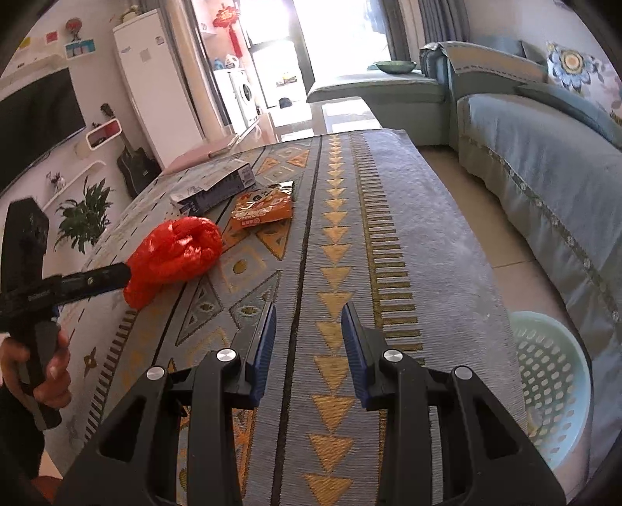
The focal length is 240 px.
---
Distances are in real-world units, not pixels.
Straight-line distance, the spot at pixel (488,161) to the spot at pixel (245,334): 104.0cm.
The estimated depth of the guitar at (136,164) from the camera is 157.0cm.
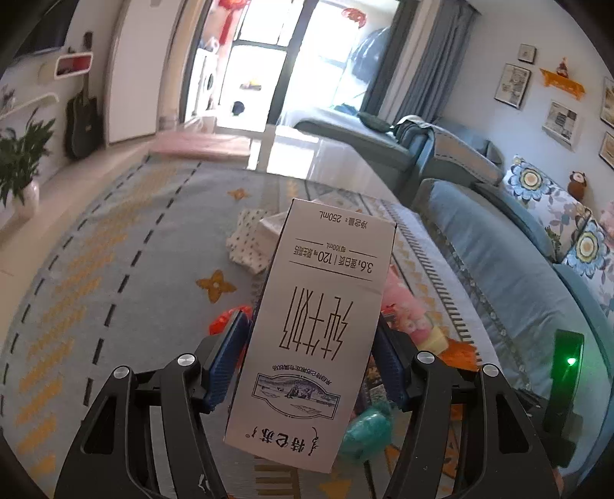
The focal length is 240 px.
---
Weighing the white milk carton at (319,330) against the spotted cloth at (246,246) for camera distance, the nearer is the white milk carton.
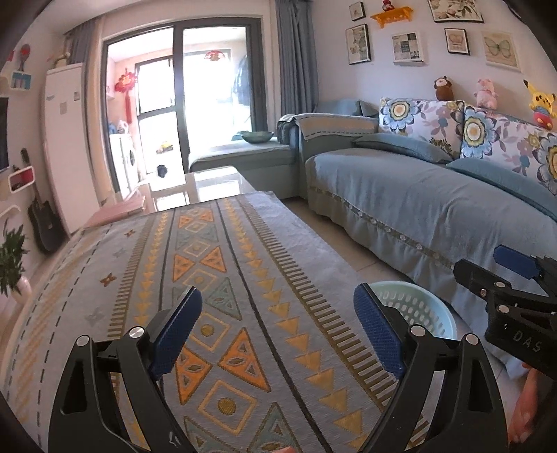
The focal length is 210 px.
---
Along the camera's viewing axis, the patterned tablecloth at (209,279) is 31.4cm out.
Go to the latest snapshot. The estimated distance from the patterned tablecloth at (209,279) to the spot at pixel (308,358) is 19.2cm.
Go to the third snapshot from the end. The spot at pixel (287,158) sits 41.8cm from the camera.
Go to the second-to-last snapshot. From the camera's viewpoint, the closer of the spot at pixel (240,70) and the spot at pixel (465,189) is the spot at pixel (465,189).
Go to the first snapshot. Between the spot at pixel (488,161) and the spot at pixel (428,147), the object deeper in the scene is the spot at pixel (428,147).
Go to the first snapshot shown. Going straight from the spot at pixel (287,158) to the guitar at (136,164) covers 195.7cm.
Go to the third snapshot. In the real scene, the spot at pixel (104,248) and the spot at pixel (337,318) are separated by 54.1cm, point to point.
